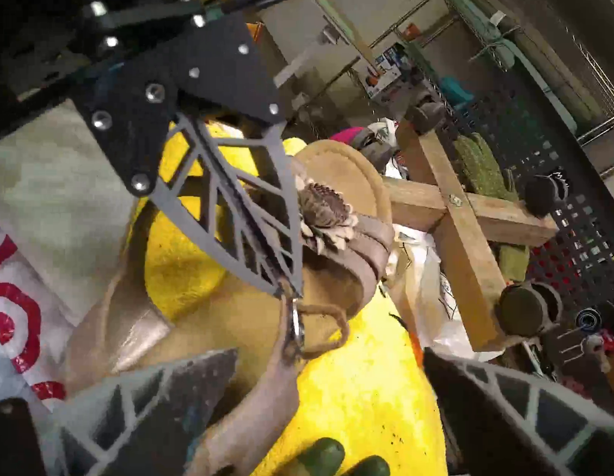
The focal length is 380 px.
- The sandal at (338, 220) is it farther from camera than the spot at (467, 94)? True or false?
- false
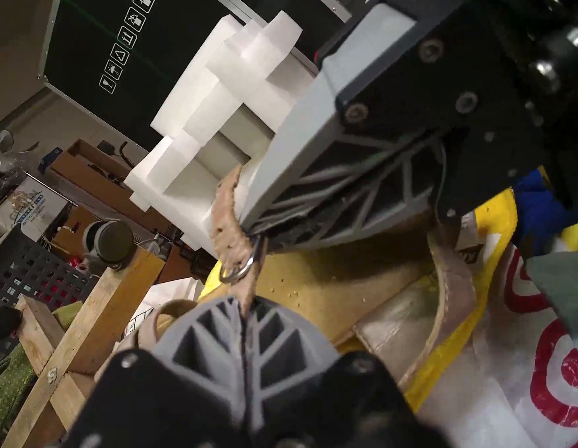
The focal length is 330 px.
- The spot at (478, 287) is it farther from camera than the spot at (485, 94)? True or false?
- true
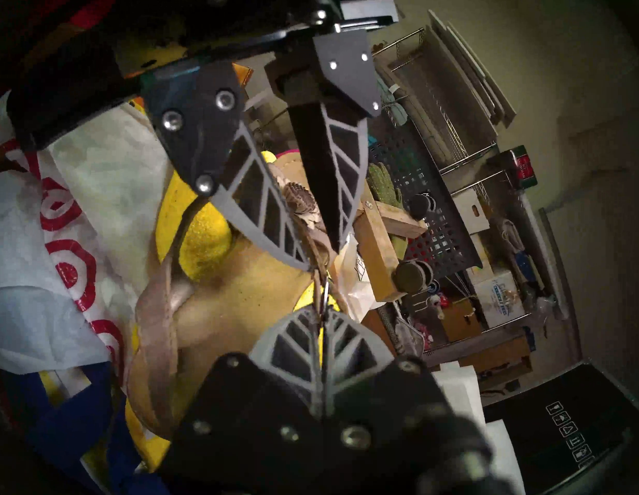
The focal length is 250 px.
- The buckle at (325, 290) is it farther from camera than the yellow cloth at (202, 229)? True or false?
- false
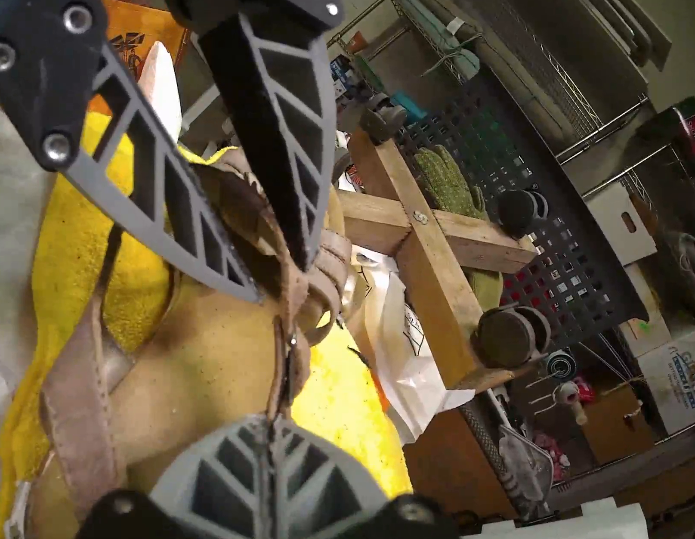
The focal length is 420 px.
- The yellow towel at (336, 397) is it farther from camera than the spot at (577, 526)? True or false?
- false
